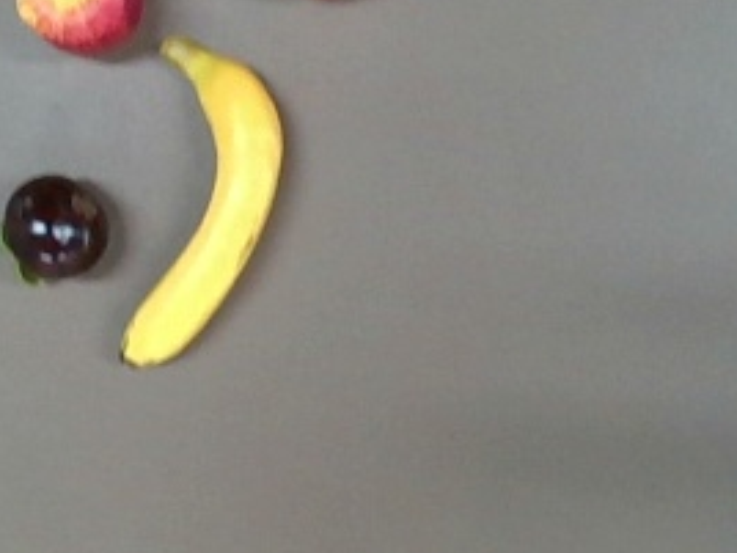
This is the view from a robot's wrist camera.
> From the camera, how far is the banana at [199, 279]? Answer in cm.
60.2 cm
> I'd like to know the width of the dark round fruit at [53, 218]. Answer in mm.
55 mm
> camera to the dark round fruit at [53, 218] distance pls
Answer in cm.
59.2 cm
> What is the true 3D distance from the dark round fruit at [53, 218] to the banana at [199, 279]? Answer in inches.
3.5 in
